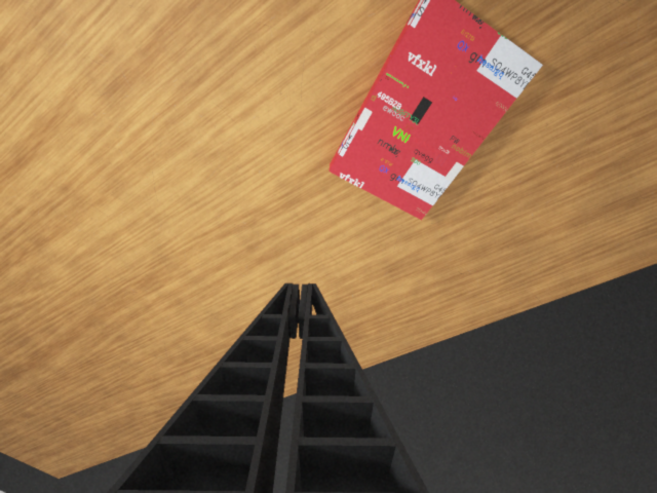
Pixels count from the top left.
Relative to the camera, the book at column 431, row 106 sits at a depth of 14 inches.
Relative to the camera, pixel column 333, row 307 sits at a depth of 22 inches.
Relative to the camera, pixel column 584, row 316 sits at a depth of 62 inches.
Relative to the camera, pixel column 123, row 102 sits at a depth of 15 inches.
